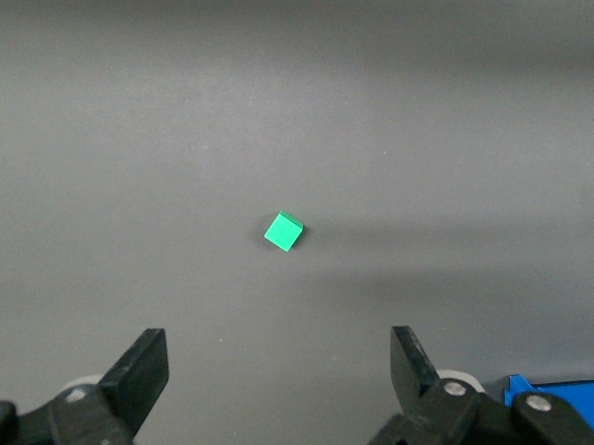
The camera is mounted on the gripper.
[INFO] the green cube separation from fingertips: 34.3 cm
